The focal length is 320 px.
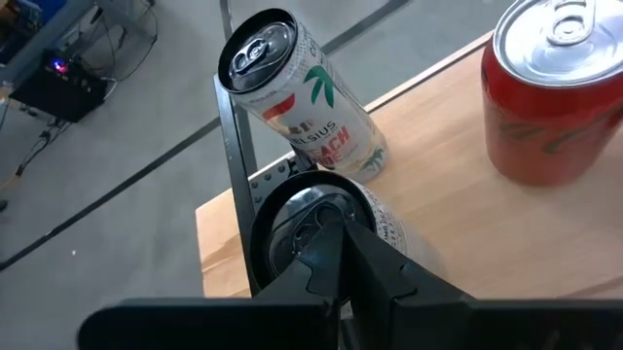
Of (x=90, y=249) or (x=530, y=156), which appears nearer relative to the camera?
(x=530, y=156)

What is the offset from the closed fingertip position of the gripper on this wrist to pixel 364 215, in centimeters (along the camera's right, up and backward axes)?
(0.9, 0.5, -0.9)

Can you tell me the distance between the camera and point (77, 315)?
1.980 m

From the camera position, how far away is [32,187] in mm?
2934

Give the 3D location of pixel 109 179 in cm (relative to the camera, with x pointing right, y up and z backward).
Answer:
(-150.7, -1.0, -230.2)

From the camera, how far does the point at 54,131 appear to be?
306.5 cm

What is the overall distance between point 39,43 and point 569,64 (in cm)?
348.2

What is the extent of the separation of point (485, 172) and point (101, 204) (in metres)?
2.623

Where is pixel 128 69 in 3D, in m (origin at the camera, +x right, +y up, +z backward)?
(-1.617, 0.943, -2.713)

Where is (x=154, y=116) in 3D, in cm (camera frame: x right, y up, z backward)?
(-115.3, 44.6, -225.9)

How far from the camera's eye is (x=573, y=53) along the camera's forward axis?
0.122m

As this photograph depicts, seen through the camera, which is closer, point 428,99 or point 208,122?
point 428,99

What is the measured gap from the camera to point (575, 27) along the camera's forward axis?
0.410 feet

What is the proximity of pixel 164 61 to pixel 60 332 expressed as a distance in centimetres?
200.9

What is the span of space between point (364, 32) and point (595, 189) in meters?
1.505

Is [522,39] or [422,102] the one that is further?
[422,102]

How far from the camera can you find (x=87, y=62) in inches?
119.33

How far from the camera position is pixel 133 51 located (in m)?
2.762

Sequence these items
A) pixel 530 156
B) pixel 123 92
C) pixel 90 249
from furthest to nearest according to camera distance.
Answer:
pixel 123 92, pixel 90 249, pixel 530 156

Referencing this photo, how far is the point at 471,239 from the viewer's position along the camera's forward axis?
230mm

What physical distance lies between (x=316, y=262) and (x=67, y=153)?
3520 mm

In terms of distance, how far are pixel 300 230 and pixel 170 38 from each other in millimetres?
2874

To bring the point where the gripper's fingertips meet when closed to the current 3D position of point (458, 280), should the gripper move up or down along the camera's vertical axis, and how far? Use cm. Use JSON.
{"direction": "down", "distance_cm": 5.5}

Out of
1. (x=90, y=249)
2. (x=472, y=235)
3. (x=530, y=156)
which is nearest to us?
(x=530, y=156)

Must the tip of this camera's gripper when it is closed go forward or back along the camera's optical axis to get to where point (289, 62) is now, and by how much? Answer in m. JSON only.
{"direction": "forward", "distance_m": 0.047}

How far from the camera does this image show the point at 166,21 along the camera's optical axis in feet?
8.639

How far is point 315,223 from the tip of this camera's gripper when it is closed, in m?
0.016
